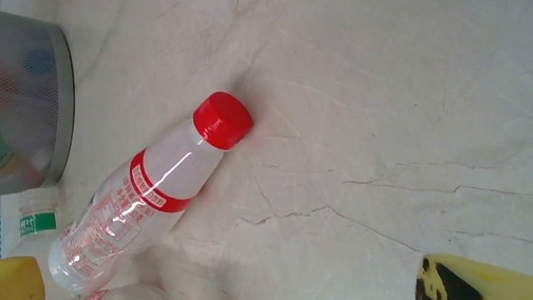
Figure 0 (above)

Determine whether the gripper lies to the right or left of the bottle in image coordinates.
right
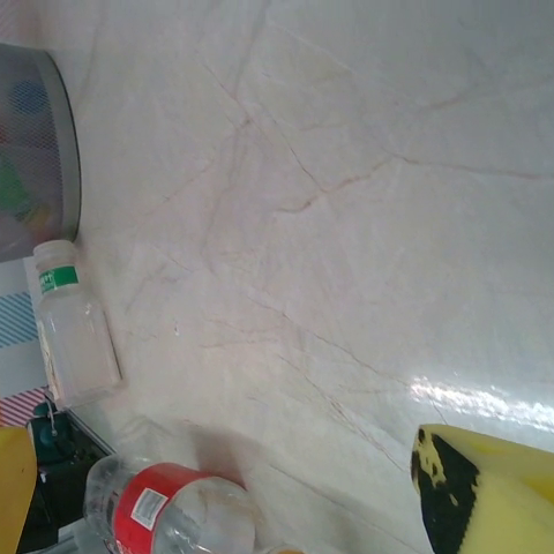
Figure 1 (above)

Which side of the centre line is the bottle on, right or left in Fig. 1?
left
